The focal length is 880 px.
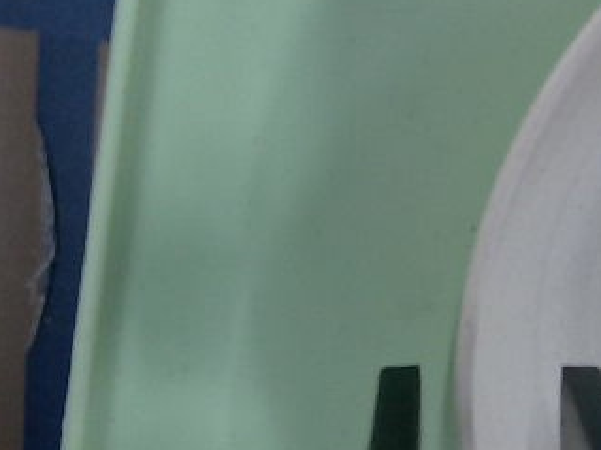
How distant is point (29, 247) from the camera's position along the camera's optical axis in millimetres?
179

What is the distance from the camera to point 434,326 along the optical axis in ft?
0.592

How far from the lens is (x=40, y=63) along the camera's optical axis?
17.3cm

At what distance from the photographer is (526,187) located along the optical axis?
16.7cm

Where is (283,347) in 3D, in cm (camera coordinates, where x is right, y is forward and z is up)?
(-0.3, 17.9, -2.4)

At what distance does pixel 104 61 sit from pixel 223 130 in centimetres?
2.6

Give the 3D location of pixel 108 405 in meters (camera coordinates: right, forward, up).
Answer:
(-0.036, 0.175, -0.034)

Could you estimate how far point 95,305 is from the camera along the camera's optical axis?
17.2 cm

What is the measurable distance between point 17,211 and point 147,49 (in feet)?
0.136

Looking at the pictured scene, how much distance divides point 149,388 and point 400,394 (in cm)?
5.9

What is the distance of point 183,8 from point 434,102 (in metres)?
0.050

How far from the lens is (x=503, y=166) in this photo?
0.543 feet

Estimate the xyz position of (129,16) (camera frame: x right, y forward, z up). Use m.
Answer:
(-0.030, 0.162, 0.037)

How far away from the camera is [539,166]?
0.545 ft

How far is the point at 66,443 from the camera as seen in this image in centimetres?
17.5

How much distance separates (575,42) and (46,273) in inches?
4.37

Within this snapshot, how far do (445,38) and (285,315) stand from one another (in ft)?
0.206

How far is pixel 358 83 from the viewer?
0.168m
